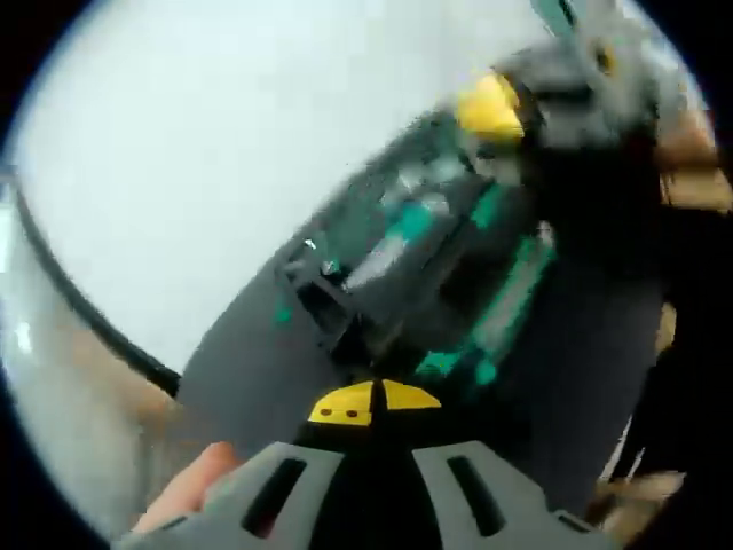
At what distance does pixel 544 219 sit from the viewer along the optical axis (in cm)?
14.5

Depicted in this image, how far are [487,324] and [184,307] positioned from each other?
0.672m

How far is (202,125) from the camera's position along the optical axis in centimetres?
39.7

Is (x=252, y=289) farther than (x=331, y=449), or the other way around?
(x=252, y=289)

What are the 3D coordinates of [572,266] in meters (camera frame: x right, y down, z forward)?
(0.124, -0.005, 0.112)

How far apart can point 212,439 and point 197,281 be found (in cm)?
41.2

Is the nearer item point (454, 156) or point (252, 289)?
point (454, 156)

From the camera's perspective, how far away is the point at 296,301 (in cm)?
27.0

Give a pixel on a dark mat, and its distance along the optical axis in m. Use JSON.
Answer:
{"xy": [246, 367], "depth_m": 0.305}

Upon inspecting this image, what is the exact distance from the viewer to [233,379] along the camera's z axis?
0.303 meters

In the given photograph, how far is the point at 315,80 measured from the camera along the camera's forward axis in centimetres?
50.4

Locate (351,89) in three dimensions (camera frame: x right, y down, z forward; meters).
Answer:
(-0.061, -0.548, 0.566)

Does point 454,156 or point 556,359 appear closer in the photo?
point 556,359

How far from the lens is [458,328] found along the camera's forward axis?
0.138m

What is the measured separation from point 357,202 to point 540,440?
14.64 inches

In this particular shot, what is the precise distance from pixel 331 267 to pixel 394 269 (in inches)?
3.76

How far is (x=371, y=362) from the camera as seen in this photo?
15.5 cm

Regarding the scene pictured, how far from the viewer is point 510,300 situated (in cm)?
12.8
